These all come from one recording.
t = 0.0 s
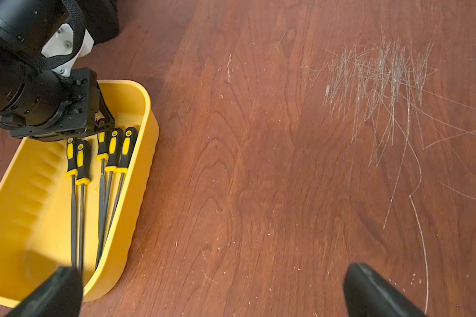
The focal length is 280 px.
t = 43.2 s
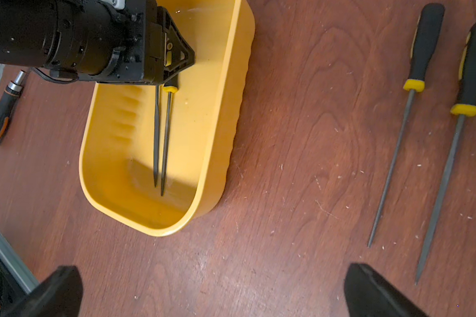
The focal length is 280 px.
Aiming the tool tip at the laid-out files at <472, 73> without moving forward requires 17 centimeters to the right and 3 centimeters up.
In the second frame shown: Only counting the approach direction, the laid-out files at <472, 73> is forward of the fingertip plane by 12 centimeters.
